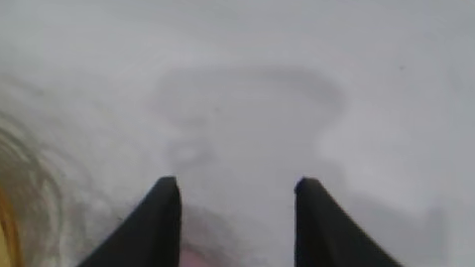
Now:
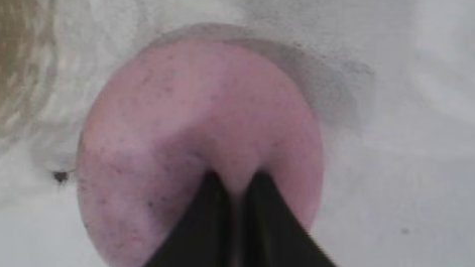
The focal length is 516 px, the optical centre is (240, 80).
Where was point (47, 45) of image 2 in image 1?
[54, 257]
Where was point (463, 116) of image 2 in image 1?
out of view
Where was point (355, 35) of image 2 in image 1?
[256, 241]
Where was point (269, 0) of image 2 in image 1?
[202, 220]
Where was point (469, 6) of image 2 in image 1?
hidden
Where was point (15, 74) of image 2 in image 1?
out of view
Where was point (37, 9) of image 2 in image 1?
[50, 232]
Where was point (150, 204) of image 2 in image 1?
out of view
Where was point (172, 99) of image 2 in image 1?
out of view
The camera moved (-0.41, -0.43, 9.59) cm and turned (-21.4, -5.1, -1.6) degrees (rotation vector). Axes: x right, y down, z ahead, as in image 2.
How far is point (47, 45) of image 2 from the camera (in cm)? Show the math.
Same point in image 1: (54, 257)
Lens distortion: small
Without the rotation = (54, 257) rotated by (21.4, 5.1, 1.6) degrees = (111, 52)
Parallax in x = 111 - 47 = 64 px
Pixels from centre = 111 - 240 = -129 px
Depth = (focal length * move right - pixels from centre * move ahead) / parallax = (516 * (-0.41) - (-129) * 9.59) / 64 = (-211.56 - (-1237.11)) / 64 = 1025.55 / 64 = 16.0 cm
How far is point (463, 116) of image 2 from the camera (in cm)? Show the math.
Same point in image 1: out of view, so can't triangulate
Depth: about 14.0 cm
